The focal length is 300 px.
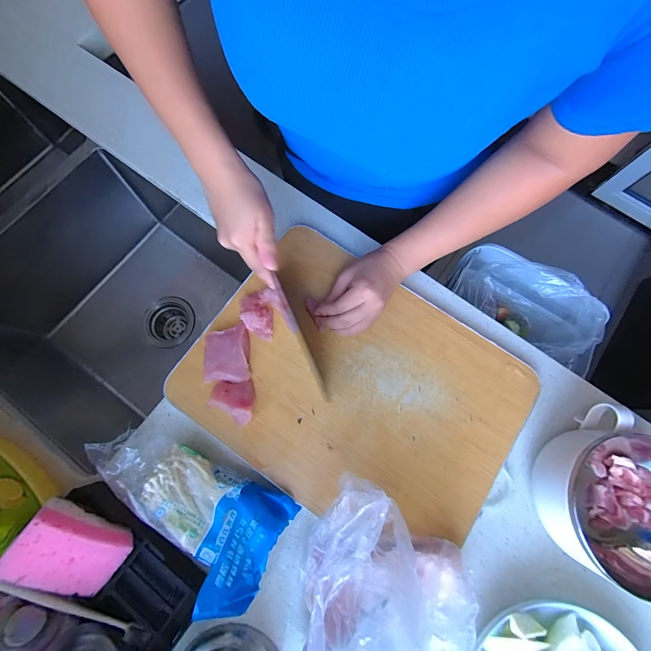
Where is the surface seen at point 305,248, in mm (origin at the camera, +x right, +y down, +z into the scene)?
(-28, -108, 425)

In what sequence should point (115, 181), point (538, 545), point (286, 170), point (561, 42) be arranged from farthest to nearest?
1. point (115, 181)
2. point (286, 170)
3. point (538, 545)
4. point (561, 42)

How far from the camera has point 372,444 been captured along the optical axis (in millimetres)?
365

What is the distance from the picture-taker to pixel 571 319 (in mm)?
521

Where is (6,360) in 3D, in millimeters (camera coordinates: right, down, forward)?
(-570, 63, 543)

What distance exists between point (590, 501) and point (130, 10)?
25.61 inches

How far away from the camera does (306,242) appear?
1.398 feet

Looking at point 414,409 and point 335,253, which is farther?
point 335,253

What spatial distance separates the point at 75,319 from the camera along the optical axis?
2.071 feet

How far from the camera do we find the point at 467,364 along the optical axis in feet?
1.279

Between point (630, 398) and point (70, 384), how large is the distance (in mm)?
1529

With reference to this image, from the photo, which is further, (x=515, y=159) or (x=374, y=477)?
(x=374, y=477)

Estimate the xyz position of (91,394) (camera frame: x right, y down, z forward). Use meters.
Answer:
(-0.525, 0.154, 0.682)

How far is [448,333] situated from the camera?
401 millimetres

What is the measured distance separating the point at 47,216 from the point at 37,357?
0.276 meters

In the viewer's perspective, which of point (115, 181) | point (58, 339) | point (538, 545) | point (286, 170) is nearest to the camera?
point (538, 545)

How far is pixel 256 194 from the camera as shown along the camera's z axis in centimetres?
30.3

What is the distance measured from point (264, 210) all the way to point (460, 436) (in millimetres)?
344

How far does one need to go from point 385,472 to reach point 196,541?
0.214 metres

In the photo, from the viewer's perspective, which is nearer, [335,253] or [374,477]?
[374,477]

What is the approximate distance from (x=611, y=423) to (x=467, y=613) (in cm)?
25.2

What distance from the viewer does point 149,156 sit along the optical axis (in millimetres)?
484

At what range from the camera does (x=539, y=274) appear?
1.637ft
